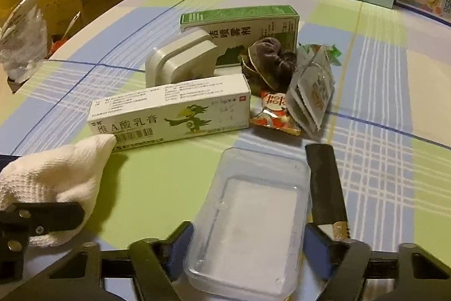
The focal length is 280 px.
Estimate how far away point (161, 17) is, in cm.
37.2
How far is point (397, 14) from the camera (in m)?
0.393
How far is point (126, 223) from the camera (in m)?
0.174
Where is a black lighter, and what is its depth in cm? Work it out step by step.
Position in the image: (324, 187)
Edges: (310, 193), (342, 188)
Apparent size = sqrt((342 - 310)^2 + (193 - 188)^2) = 32 px
Real size ≈ 2.1 cm
Depth = focal length * real size / apparent size = 280 * 2.1 / 32 = 18.4 cm
